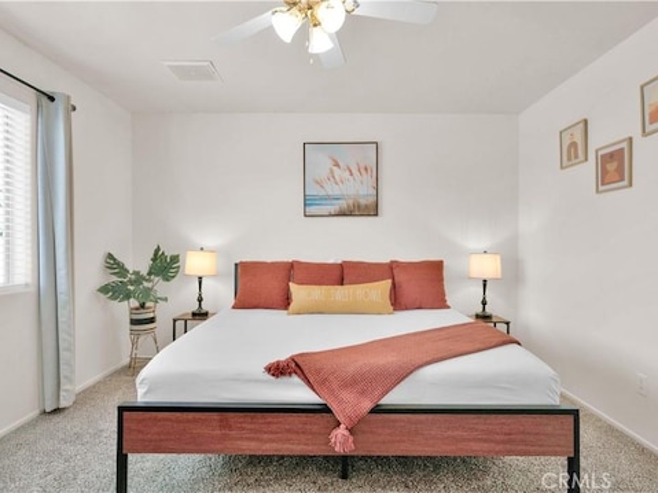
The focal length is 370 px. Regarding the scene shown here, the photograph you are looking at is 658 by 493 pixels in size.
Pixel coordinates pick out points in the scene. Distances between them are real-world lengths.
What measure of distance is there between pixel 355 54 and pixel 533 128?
6.51 ft

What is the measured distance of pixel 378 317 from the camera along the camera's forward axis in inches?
108

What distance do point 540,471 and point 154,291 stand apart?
3086mm

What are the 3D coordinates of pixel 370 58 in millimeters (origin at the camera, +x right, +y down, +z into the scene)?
(288, -1319, 2598)

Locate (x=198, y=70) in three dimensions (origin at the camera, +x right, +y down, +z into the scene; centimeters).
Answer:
(-98, -132, 278)

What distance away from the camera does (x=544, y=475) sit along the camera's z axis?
188 centimetres

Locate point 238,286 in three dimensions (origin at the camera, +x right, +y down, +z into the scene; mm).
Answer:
(-816, 357, 3332)

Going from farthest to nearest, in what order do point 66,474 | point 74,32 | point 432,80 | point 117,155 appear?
1. point 117,155
2. point 432,80
3. point 74,32
4. point 66,474

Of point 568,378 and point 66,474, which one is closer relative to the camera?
point 66,474

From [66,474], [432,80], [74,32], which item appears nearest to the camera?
[66,474]

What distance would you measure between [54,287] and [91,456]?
3.85 feet

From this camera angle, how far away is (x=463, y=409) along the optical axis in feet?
5.21

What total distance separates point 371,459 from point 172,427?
105cm

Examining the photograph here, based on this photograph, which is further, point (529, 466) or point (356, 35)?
point (356, 35)

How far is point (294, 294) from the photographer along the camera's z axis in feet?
9.69

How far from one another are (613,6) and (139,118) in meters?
3.91

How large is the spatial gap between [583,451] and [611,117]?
2.13m

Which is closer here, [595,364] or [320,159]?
[595,364]

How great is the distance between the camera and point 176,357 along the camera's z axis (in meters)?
1.78

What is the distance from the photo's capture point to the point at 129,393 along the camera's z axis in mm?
2936

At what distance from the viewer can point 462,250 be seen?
12.3ft

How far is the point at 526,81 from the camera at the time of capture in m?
2.98

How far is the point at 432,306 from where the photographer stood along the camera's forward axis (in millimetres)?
3104
